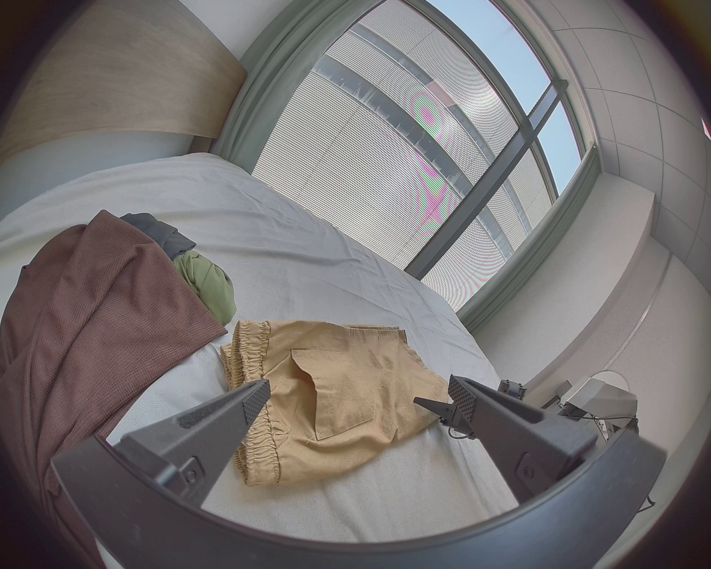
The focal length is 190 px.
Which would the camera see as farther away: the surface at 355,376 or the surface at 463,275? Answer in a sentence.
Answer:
The more distant is the surface at 463,275.
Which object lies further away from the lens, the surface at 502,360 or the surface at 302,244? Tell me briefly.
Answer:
The surface at 502,360, I'd say.
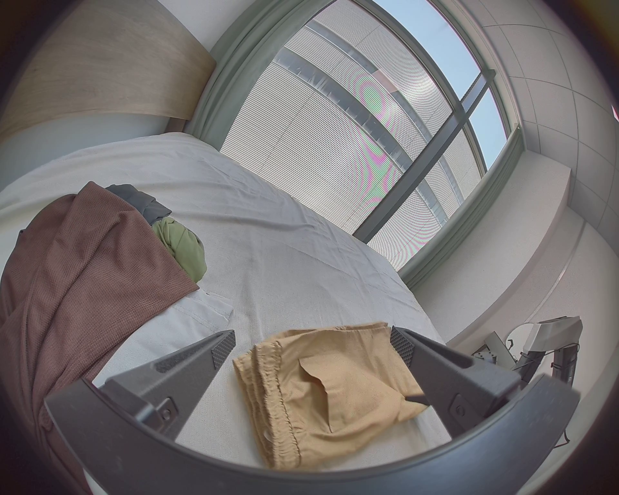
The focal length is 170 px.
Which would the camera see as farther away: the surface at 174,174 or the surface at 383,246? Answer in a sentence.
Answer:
The more distant is the surface at 383,246.
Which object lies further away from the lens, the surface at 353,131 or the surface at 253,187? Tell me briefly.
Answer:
The surface at 353,131, I'd say.
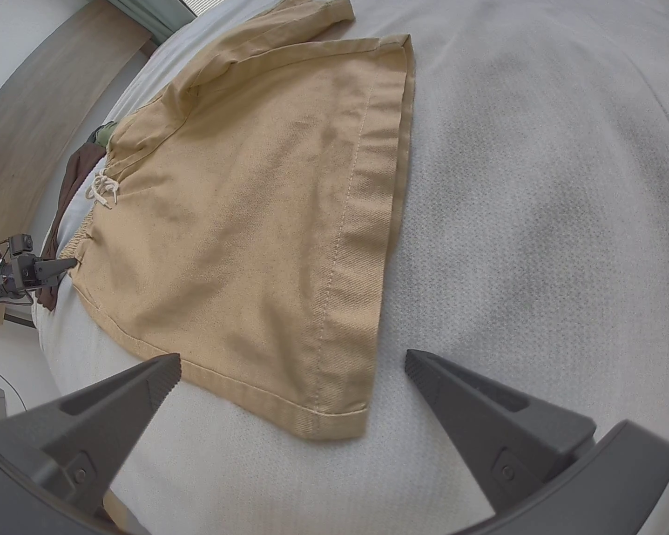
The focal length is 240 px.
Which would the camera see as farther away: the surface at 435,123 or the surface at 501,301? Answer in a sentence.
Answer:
The more distant is the surface at 435,123.
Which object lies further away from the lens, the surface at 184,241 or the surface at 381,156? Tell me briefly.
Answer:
The surface at 184,241, I'd say.
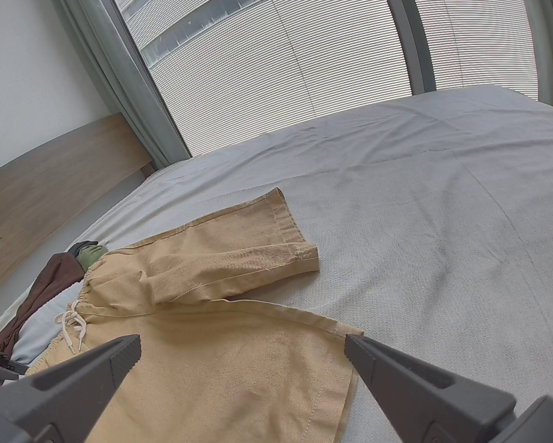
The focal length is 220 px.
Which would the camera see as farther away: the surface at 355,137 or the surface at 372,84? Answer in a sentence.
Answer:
The more distant is the surface at 372,84.
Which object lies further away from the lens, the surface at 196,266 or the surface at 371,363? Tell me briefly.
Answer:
The surface at 196,266, I'd say.
